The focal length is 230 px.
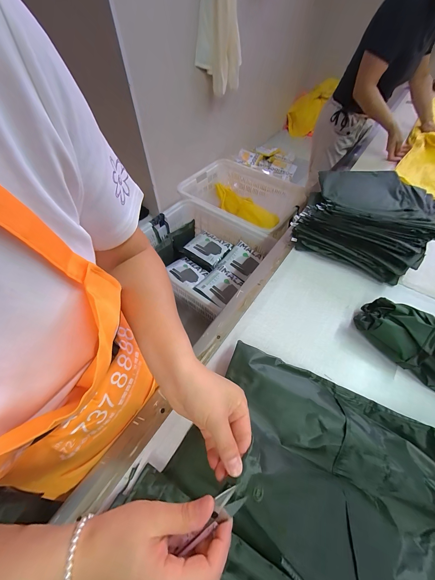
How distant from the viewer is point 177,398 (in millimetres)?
242

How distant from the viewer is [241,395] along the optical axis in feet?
0.86

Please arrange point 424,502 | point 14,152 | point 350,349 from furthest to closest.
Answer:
point 350,349 → point 424,502 → point 14,152

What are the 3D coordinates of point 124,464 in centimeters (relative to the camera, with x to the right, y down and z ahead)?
(-15.3, 28.7, 37.7)

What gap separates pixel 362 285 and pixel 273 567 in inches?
22.57

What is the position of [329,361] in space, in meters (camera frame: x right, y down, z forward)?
(0.237, 0.152, 0.485)

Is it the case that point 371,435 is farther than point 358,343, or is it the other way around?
point 358,343

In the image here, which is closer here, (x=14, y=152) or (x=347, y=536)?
(x=14, y=152)

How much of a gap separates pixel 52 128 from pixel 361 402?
1.853ft

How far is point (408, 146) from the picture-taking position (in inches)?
37.14

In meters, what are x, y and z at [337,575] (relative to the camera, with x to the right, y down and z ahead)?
(0.122, 0.291, 0.233)

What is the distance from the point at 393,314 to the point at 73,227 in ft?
1.85

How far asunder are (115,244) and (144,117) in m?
1.47

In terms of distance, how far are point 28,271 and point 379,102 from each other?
141.9 centimetres

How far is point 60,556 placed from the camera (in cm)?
17.9

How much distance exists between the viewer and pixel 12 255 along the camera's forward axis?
0.15 metres

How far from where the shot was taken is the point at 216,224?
1452mm

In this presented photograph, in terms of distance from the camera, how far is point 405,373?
0.47m

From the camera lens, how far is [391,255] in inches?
22.80

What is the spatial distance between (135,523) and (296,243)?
66.0 centimetres

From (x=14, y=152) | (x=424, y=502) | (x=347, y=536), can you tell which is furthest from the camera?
(x=424, y=502)

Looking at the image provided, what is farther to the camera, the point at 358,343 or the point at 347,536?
the point at 358,343

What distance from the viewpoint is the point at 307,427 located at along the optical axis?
1.233ft
